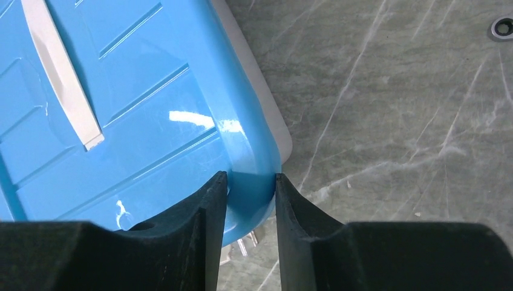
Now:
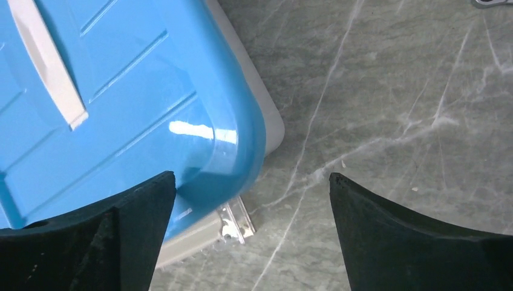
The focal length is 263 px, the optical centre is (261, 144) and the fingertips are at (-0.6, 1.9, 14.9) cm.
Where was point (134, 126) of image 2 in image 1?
[150, 156]
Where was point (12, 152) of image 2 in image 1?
[24, 167]
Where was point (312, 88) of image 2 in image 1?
[322, 107]
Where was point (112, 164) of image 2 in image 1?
[129, 187]
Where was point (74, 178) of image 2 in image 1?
[87, 199]
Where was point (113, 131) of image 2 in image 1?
[129, 158]
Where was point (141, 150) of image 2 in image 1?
[159, 176]
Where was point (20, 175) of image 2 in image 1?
[32, 189]
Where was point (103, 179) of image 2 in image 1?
[119, 200]
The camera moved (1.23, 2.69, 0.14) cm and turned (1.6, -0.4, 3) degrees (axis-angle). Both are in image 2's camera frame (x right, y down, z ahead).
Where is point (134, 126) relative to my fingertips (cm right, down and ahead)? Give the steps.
Match in image 1: (150, 156)
Lens distortion: small
With the camera's turn undone = (150, 156) rotated by (-1.6, 0.4, -3) degrees = (153, 169)
Shift in y = 169 - 126 = 43 px
Pixels from centre = 169 - 144 = 25 px
Depth = (focal length · move down - pixels from centre · move ahead) / shift = (263 · 2.69 - 25 · 0.14) / 43 = (707.47 - 3.5) / 43 = 703.97 / 43 = 16.4 cm
Right of the camera = (x - centre x) · depth / focal length = (134 - 261) · 16.4 / 263 = -7.9 cm
Down from the camera = (y - centre y) · depth / focal length = (126 - 144) · 16.4 / 263 = -1.1 cm
Offset = (right, down, depth) - fingertips = (-7.9, -1.1, 16.4) - (-0.6, 1.9, 14.9) = (-7.3, -3.0, 1.5) cm
Between the fingers? no
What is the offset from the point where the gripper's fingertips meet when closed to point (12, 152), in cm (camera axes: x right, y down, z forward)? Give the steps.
Match in image 1: (24, 167)
Lens distortion: small
With the camera's turn undone = (24, 167) rotated by (-1.6, 0.4, -3) degrees = (28, 187)
Shift in y = 187 - 152 = 35 px
Pixels from centre = 187 - 144 = 43 px
Depth = (focal length · move down - pixels from centre · move ahead) / shift = (263 · 2.69 - 43 · 0.14) / 35 = (707.47 - 6.02) / 35 = 701.45 / 35 = 20.0 cm
Right of the camera ≈ -19.2 cm
Down from the camera ≈ 0.6 cm
Offset = (right, down, depth) - fingertips = (-19.2, 0.6, 20.0) - (-0.6, 1.9, 14.9) = (-18.6, -1.3, 5.1) cm
Between the fingers? no
